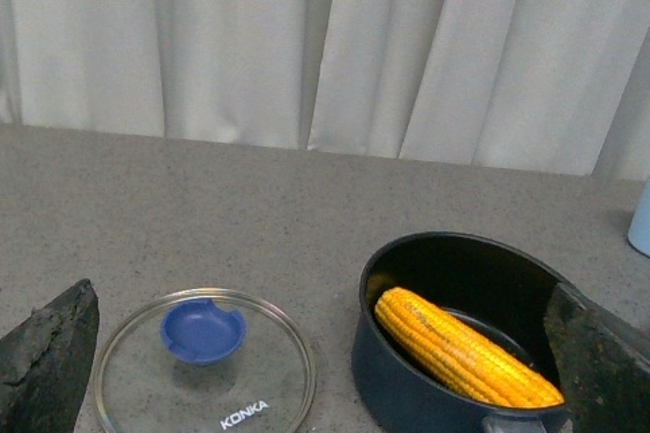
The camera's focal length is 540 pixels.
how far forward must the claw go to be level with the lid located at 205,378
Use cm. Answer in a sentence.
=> The remaining forward travel before the fingers are even with the lid located at 205,378 is 21.3 centimeters.
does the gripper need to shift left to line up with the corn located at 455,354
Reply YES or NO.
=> NO
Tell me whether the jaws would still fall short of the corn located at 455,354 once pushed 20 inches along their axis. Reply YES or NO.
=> NO
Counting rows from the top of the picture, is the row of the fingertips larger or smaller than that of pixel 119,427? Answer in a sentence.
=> The row number is smaller for the fingertips.
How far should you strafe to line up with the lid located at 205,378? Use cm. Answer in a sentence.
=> Lining my fingers up with the lid located at 205,378 takes a sideways move of 5.9 centimeters to the left.
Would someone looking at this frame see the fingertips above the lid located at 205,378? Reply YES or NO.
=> YES.
